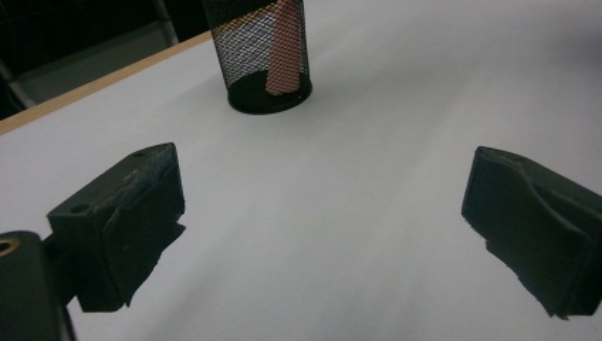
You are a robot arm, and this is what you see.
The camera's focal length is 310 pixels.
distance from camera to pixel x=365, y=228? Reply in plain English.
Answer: I'd say 17.1 centimetres.
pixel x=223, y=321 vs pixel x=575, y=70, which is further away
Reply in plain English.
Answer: Pixel x=575, y=70, by depth.
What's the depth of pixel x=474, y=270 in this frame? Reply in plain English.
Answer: It's roughly 14.5 centimetres from the lens.
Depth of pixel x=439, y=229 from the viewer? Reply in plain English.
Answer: Looks like 16.5 centimetres.
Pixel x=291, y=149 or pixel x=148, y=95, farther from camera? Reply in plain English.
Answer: The farther one is pixel x=148, y=95.
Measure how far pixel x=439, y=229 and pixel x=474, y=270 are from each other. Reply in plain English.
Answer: My estimate is 2.7 centimetres.
